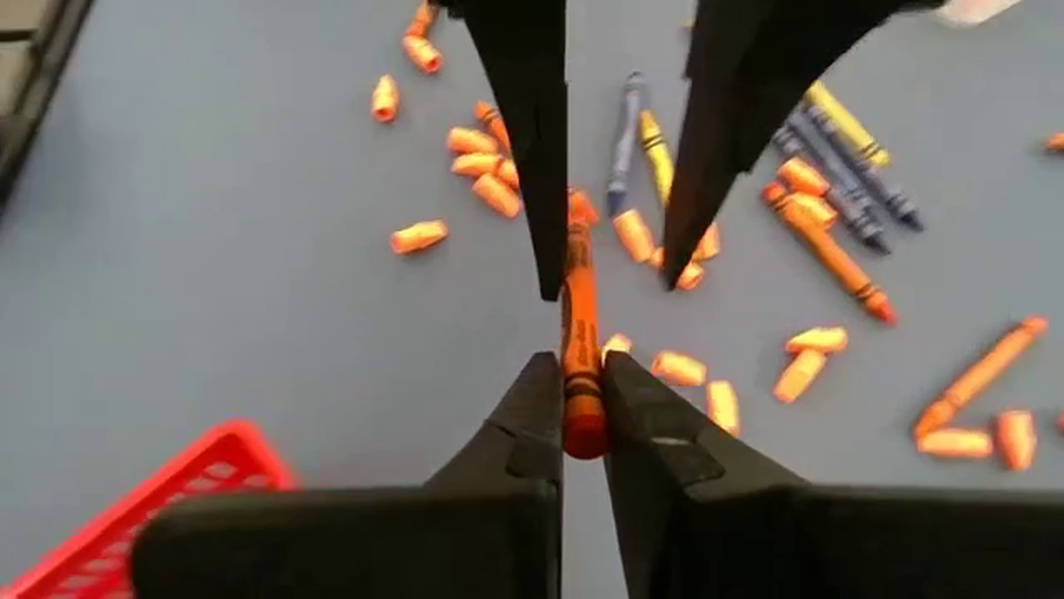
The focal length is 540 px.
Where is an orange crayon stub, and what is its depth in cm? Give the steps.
Pixel: (423, 233)
Opposite edges: (393, 245), (446, 227)
Apparent size = sqrt((446 - 393)^2 + (245 - 227)^2) = 56 px
Actual size: about 2.7 cm
Distance = focal length * actual size / apparent size = 540 * 2.7 / 56 = 26.0 cm
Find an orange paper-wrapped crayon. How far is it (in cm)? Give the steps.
Pixel: (386, 92)
Opposite edges: (384, 75), (384, 122)
Apparent size = 122 - 75 = 47 px
Actual size: about 2.6 cm
Distance = focal length * actual size / apparent size = 540 * 2.6 / 47 = 29.9 cm
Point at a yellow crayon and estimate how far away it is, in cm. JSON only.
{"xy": [870, 150], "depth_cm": 29.8}
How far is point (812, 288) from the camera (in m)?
0.27
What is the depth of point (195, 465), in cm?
17.3
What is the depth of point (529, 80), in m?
0.11
